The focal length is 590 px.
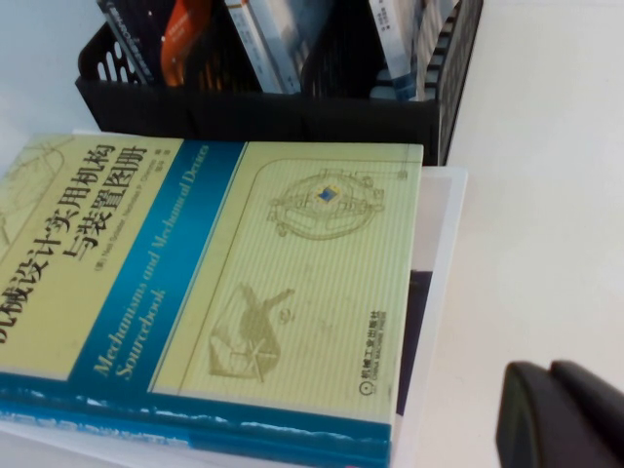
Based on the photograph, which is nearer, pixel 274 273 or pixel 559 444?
pixel 559 444

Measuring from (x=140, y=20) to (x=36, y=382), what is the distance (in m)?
0.227

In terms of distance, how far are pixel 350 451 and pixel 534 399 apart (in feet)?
0.534

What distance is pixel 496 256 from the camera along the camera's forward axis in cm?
37.3

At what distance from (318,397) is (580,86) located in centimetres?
33.9

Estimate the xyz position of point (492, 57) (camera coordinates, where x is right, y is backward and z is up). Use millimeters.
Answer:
(152, -494, 158)

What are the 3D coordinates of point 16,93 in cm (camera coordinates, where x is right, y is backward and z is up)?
(-27.5, -56.0, 14.5)

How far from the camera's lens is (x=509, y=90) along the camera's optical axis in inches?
18.35

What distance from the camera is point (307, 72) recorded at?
14.27 inches

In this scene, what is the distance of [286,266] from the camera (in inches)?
12.16

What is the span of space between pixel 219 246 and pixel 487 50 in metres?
0.311

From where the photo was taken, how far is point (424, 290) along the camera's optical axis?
31.5 centimetres

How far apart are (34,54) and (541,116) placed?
48.3 centimetres

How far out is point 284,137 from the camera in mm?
380

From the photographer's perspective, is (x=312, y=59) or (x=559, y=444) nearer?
(x=559, y=444)

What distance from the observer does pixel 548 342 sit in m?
0.333

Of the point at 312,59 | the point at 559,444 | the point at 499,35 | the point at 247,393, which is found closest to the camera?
the point at 559,444

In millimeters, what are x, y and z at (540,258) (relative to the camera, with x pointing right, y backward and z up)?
(143, -367, -7)

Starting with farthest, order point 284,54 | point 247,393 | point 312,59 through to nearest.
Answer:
1. point 284,54
2. point 312,59
3. point 247,393

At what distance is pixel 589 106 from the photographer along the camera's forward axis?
0.441 metres

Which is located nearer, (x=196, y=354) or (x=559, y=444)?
(x=559, y=444)

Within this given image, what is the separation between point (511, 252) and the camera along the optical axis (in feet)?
1.226

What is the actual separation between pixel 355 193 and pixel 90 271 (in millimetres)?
153
